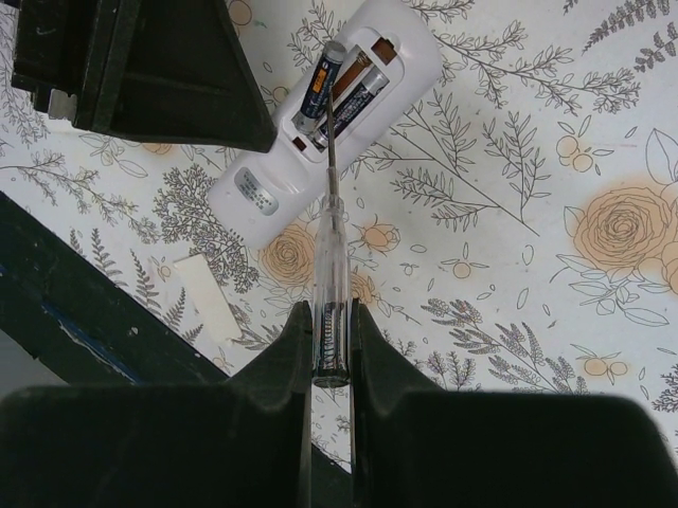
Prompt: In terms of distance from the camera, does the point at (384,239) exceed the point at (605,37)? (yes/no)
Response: Yes.

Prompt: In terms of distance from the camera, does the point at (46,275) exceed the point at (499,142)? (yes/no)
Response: Yes.

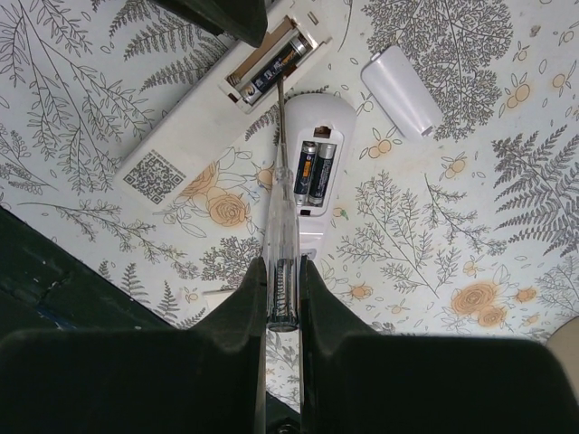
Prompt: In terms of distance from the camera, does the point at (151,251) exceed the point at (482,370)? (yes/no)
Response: Yes.

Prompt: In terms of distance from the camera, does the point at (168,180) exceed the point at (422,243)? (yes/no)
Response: No.

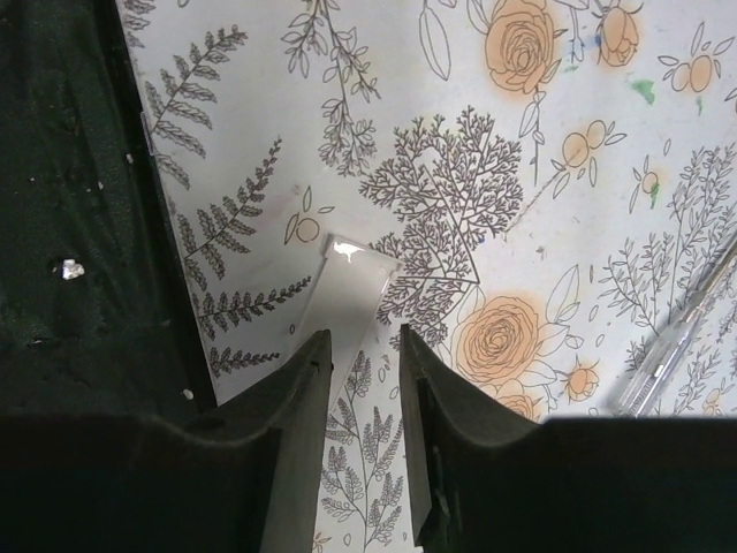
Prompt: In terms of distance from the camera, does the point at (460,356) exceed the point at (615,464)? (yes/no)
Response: Yes.

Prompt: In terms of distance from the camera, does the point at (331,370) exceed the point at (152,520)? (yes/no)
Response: Yes.

